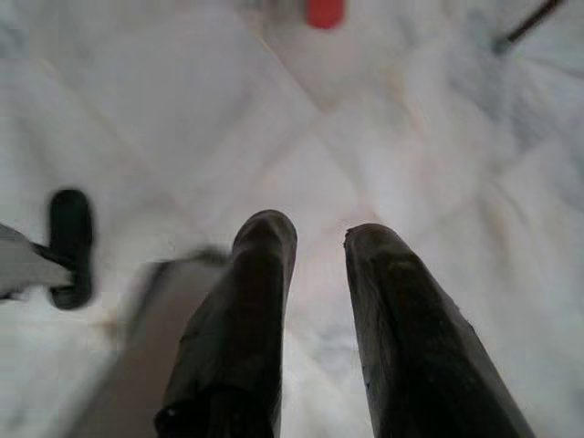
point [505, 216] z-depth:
69.6 cm
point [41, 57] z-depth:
58.3 cm
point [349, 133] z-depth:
64.2 cm
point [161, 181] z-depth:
61.0 cm
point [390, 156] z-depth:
65.2 cm
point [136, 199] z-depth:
60.9 cm
